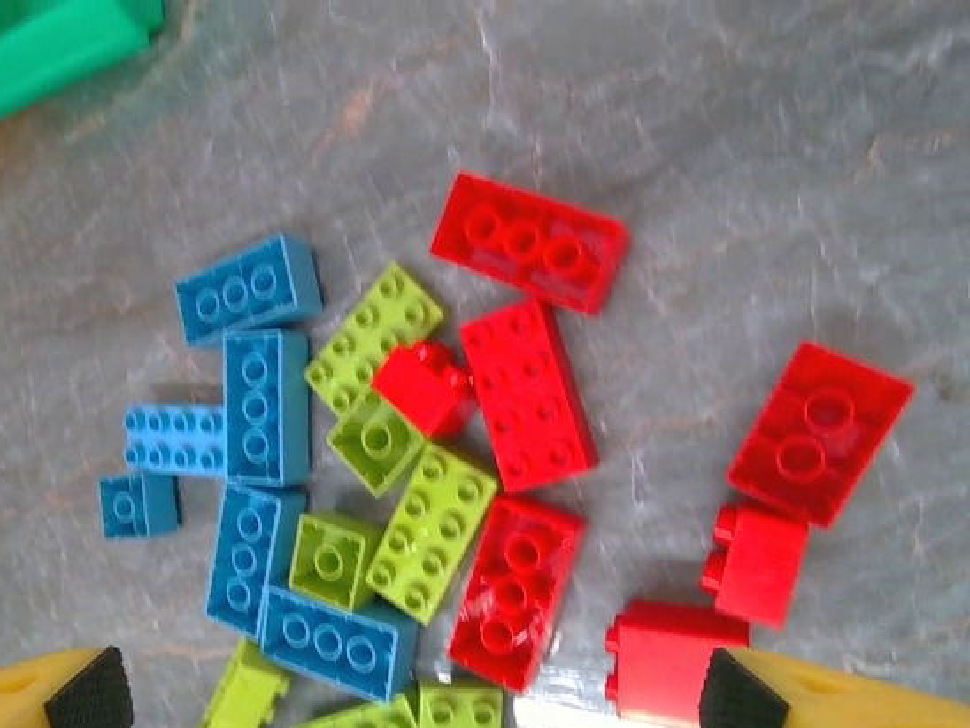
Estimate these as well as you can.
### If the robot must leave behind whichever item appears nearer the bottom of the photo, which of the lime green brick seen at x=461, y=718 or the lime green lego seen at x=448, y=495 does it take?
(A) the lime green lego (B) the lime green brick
A

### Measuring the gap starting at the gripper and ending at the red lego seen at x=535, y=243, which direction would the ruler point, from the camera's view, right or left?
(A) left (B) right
B

